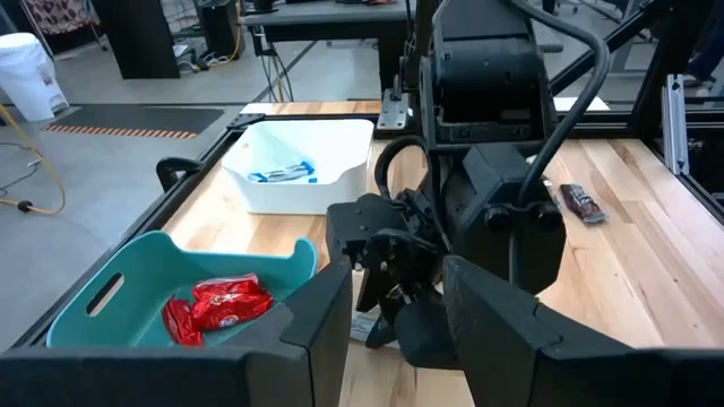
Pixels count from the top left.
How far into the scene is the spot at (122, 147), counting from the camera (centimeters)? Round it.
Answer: Looking through the camera, the spot at (122, 147) is about 266 centimeters away.
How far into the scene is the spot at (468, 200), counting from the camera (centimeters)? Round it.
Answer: Looking through the camera, the spot at (468, 200) is about 20 centimeters away.
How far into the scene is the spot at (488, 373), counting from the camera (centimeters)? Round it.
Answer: Looking through the camera, the spot at (488, 373) is about 8 centimeters away.
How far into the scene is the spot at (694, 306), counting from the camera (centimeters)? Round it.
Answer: Looking through the camera, the spot at (694, 306) is about 35 centimeters away.
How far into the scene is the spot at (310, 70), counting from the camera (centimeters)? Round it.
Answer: Looking through the camera, the spot at (310, 70) is about 359 centimeters away.
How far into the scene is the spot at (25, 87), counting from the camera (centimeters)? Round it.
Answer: Looking through the camera, the spot at (25, 87) is about 302 centimeters away.
